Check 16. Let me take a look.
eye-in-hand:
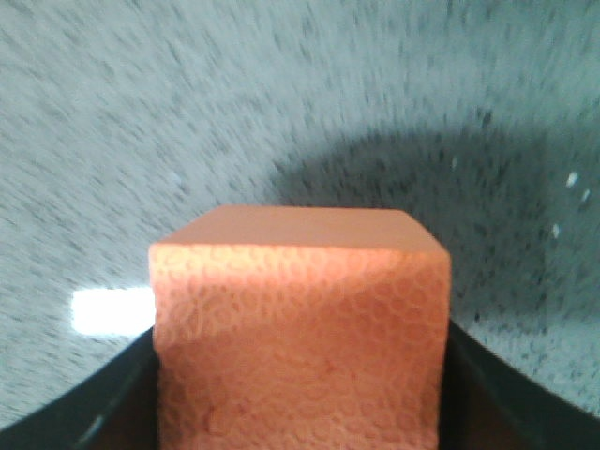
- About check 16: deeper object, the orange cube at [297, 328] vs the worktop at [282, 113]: worktop
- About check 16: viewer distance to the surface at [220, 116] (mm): 178
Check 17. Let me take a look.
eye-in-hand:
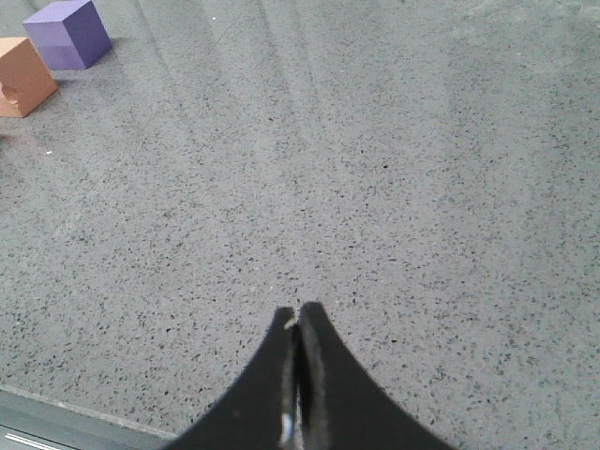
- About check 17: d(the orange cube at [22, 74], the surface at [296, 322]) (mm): 513
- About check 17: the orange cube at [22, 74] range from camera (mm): 490
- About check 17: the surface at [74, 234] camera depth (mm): 349
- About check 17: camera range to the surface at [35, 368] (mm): 271
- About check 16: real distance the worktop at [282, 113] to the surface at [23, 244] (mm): 119
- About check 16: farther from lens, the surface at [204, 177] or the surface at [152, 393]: surface at [204, 177]
